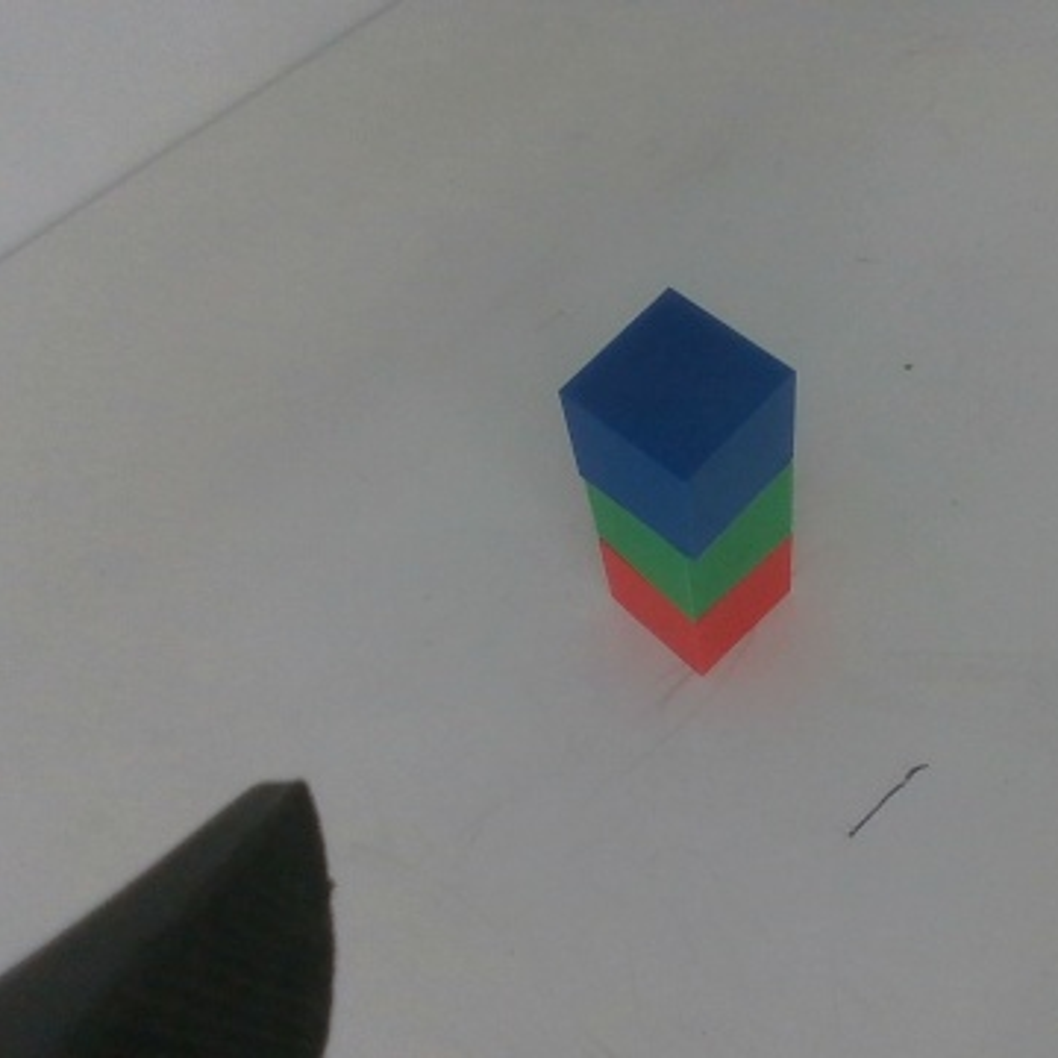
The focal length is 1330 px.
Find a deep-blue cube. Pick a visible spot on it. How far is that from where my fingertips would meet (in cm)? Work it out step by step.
Where the fingertips would meet: at (746, 876), depth ≈ 11.9 cm
Deep-blue cube: at (680, 398), depth ≈ 38.8 cm
Forward = object depth - fingertip depth = 38.8 - 11.9 = 26.9 cm
Right of the fingertips ≈ -1.0 cm
Down from the fingertips ≈ -7.0 cm
Distance = sqrt(forward^2 + right^2 + down^2) = sqrt(26.9^2 + (-1.0)^2 + (-7.0)^2) = 27.8 cm
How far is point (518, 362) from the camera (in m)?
0.605
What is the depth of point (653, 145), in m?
0.670
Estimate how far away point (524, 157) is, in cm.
67.4
